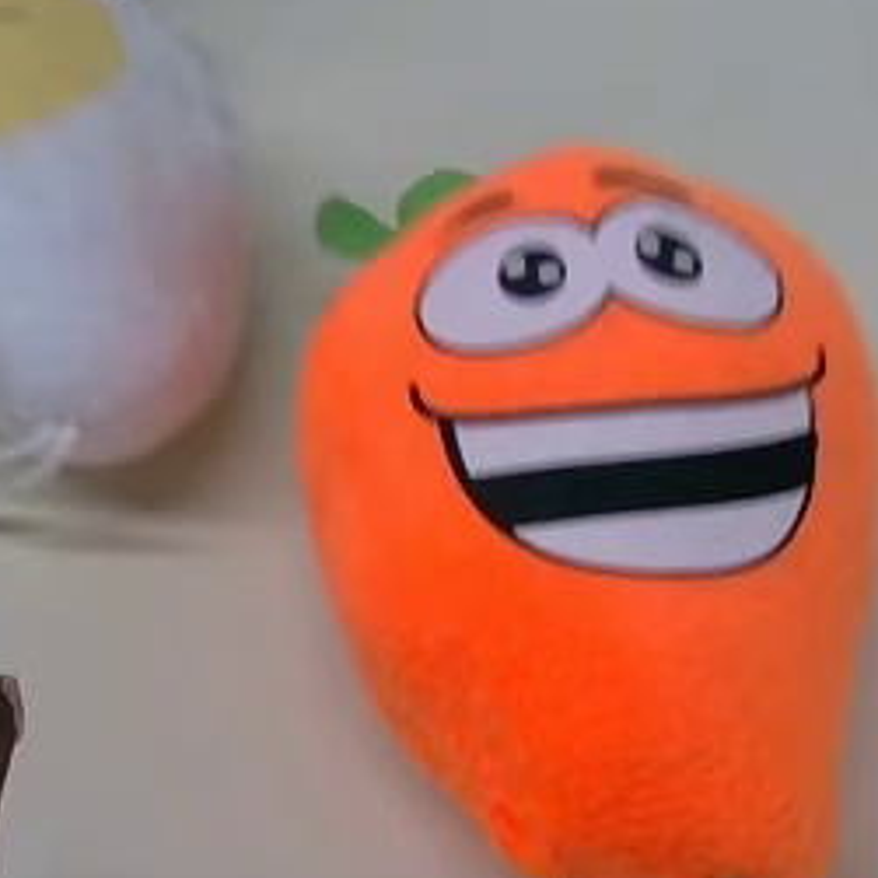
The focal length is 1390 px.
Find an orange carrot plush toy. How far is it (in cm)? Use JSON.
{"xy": [592, 418], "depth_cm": 15.1}
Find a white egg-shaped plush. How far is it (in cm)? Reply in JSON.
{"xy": [8, 155], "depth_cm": 17.7}
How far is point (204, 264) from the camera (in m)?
0.191
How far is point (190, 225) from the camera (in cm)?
19.0
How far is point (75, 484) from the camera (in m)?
0.207
